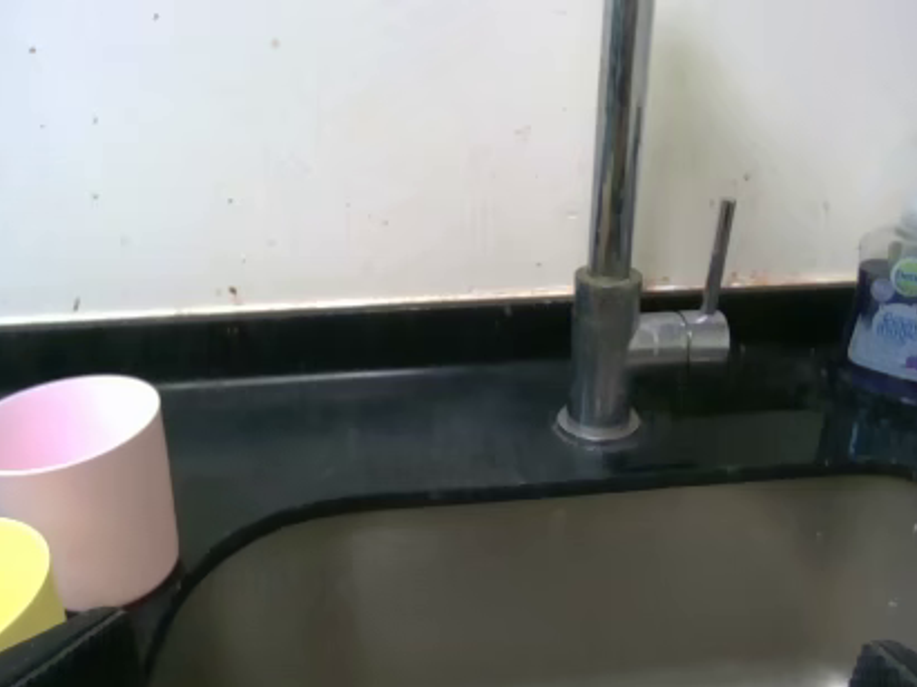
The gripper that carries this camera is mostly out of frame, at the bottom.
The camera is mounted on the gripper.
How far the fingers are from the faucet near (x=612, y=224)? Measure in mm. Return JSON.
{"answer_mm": 327}
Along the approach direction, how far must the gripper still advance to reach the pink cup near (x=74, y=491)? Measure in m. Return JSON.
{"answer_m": 0.157}
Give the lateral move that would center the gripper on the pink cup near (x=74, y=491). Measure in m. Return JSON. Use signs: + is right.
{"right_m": -0.163}
